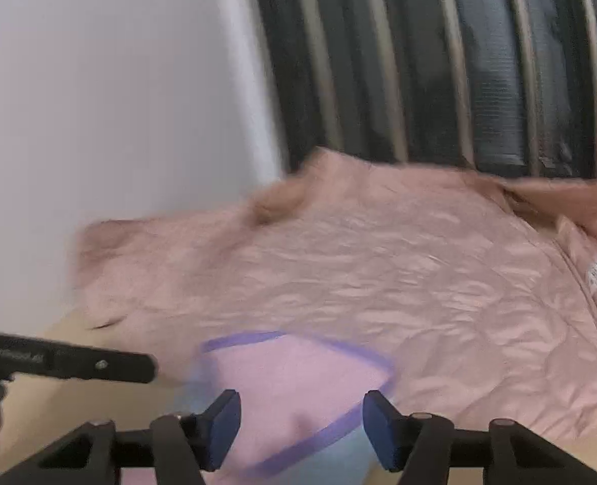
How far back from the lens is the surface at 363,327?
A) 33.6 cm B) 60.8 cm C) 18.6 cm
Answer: A) 33.6 cm
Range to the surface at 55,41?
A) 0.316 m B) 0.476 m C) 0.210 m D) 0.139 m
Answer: B) 0.476 m
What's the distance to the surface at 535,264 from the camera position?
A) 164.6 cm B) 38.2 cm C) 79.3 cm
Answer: B) 38.2 cm
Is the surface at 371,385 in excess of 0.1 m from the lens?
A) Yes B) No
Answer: A) Yes
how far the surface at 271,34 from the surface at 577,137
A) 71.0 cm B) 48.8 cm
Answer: A) 71.0 cm
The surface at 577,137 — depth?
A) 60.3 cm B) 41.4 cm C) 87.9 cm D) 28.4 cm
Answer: A) 60.3 cm
